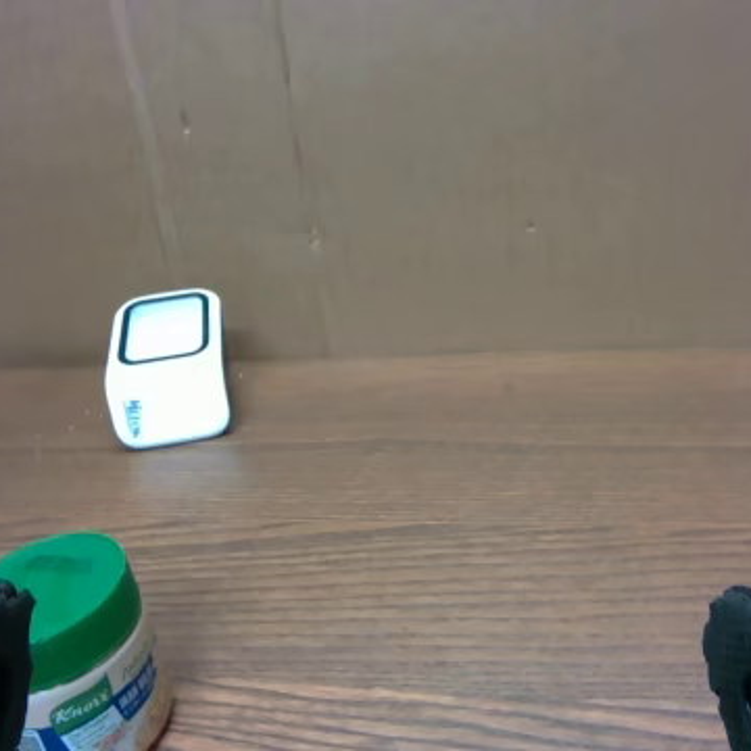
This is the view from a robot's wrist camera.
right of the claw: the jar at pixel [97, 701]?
no
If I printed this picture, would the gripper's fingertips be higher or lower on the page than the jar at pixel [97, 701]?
higher
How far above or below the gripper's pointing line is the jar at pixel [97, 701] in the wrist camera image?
15.0 cm down
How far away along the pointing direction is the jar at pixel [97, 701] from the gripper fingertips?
about 10.8 cm
